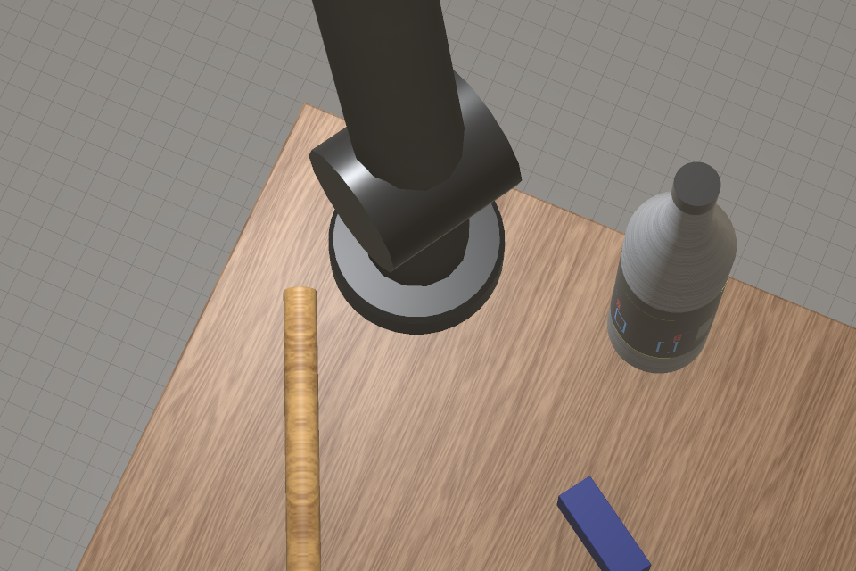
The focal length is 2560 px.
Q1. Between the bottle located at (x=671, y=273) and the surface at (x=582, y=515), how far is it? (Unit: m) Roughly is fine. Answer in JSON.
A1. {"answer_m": 0.2}

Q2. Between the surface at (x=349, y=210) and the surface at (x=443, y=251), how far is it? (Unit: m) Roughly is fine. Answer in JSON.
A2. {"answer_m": 0.1}

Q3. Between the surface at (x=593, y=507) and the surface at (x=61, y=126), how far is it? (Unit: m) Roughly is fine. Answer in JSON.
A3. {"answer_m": 1.0}

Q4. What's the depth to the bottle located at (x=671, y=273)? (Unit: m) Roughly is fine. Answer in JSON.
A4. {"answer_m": 1.7}

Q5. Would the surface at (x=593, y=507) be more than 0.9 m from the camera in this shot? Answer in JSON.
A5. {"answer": true}

